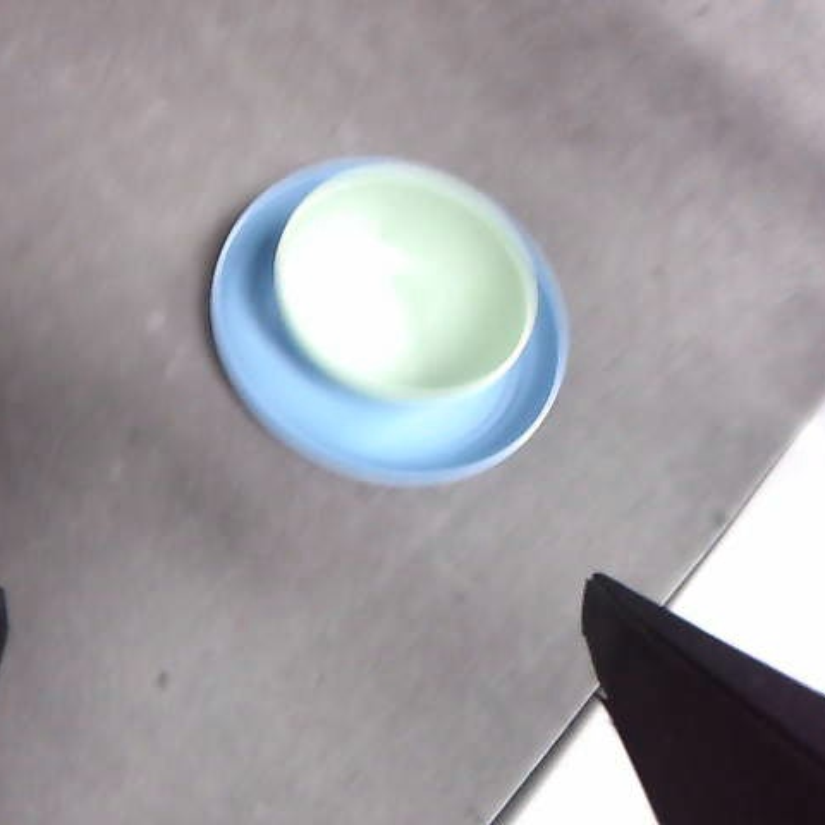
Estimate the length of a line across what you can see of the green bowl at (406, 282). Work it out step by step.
Real span ≈ 14.2 cm
Edge pixels: (275, 281), (535, 281)
Span in the image = 535 − 275 = 260 px
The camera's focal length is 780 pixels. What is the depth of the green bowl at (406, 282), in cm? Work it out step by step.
Distance = focal length × real span ÷ span in the image = 780 × 14.2 ÷ 260 = 42.6 cm
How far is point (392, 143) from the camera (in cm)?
51.3
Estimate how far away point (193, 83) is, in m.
0.502
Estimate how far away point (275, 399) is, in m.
0.420
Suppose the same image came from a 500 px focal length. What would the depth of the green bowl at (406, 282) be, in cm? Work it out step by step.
Distance = focal length × real span ÷ span in the image = 500 × 14.2 ÷ 260 = 27.3 cm
